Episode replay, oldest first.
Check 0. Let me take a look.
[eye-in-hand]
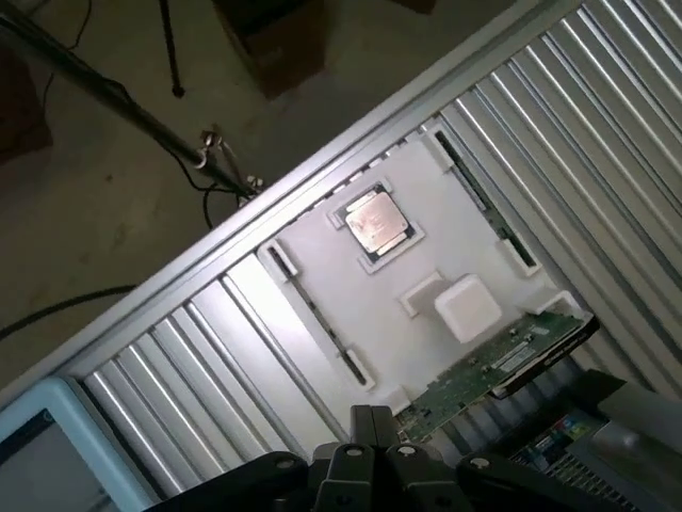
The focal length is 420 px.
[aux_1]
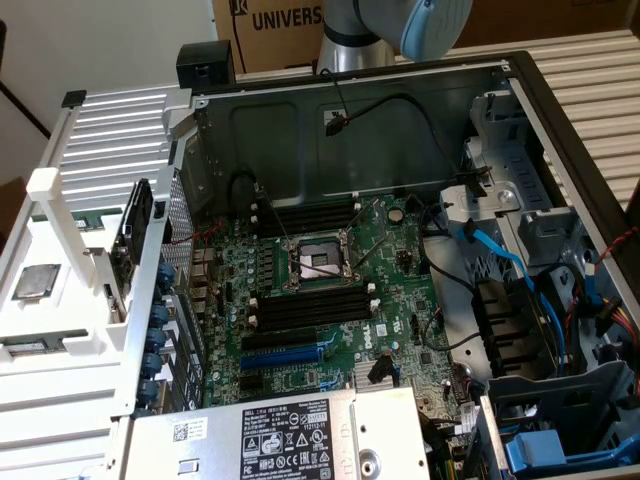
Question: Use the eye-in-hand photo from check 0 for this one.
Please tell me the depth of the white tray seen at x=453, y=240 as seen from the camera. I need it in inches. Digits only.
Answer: 14.2

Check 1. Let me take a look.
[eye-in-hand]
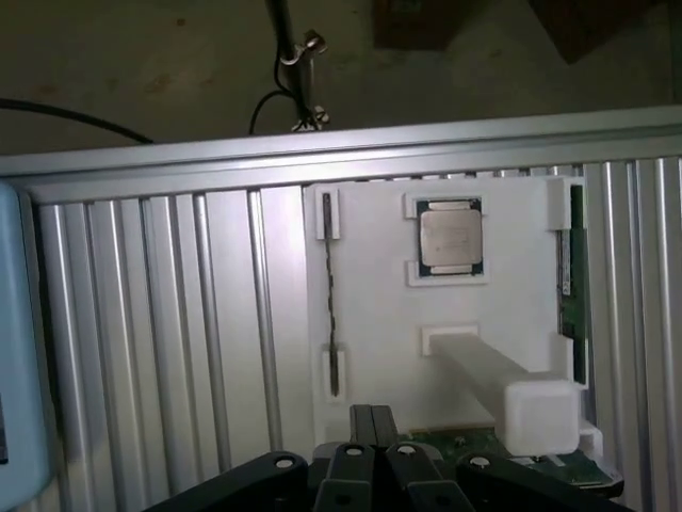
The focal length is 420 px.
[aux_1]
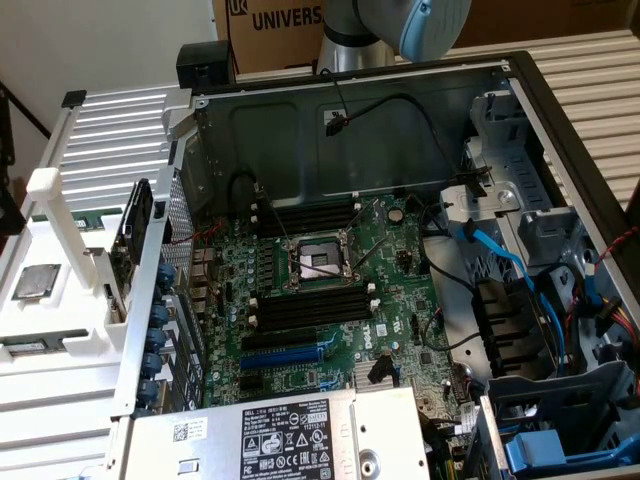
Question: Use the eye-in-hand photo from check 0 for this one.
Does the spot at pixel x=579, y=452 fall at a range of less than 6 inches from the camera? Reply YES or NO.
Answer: NO

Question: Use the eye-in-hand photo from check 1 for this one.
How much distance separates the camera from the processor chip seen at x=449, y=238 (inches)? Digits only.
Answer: 11.3

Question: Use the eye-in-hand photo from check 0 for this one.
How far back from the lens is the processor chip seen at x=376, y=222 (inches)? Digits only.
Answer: 13.8

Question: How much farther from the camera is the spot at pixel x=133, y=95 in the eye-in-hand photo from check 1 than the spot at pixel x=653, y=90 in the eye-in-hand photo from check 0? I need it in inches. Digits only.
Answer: 30.8

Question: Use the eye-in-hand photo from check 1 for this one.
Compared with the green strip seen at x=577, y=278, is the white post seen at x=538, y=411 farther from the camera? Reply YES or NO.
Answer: NO

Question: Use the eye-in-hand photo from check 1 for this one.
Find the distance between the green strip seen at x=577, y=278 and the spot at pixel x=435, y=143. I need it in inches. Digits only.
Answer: 5.4

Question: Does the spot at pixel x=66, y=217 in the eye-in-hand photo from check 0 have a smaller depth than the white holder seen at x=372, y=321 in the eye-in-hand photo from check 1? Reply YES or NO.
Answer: NO

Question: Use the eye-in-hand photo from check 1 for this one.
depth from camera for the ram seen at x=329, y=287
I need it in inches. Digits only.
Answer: 11.7

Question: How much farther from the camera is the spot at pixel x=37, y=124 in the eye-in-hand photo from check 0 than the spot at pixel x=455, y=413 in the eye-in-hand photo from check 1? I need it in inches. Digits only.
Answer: 38.4

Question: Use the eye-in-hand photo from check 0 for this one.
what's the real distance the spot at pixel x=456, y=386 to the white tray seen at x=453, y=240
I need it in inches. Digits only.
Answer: 4.8

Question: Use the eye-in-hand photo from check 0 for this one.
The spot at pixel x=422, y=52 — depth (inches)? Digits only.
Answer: 49.2

